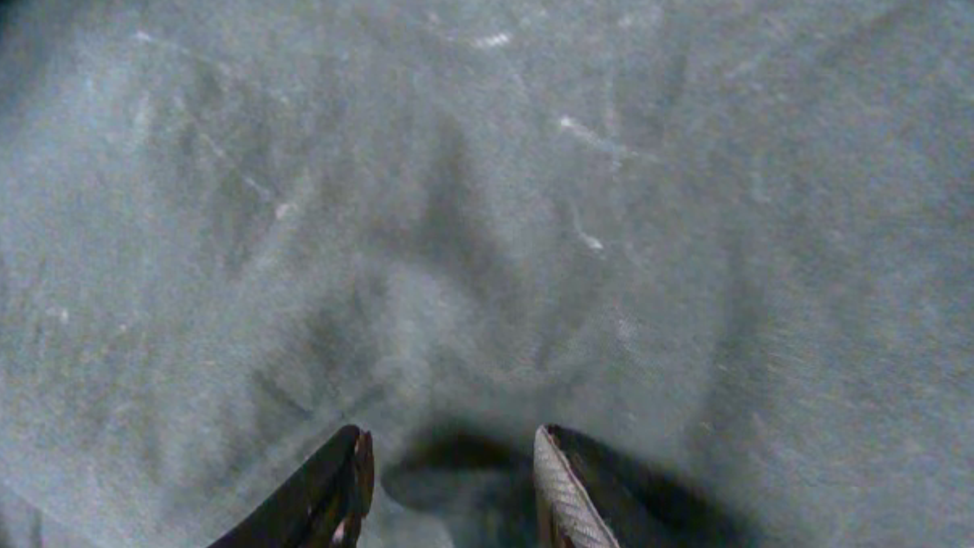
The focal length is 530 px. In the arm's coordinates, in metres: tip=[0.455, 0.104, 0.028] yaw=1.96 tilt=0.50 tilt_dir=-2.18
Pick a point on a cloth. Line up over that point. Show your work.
Cloth: at (445, 210)
Going straight down, the gripper lands at: (495, 396)
Offset right in the picture ≈ -0.014 m
Offset up in the picture ≈ 0.047 m
Picture right, in the arm's axes = (cos(yaw), sin(yaw)) = (cos(1.96), sin(1.96)) = (-0.379, 0.925)
Picture up, in the arm's axes = (-sin(yaw), cos(yaw)) = (-0.925, -0.379)
Move = offset right × picture right + offset up × picture up = -0.014 × (-0.379, 0.925) + 0.047 × (-0.925, -0.379) = (-0.038, -0.031) m
New position = tip + move = (0.455, 0.104) + (-0.038, -0.031) = (0.417, 0.073) m
Distance to move = √((-0.038)² + (-0.031)²) = 0.049 m
Already lined up (within 0.02 m)? 0.049 ≥ 0.02, so no
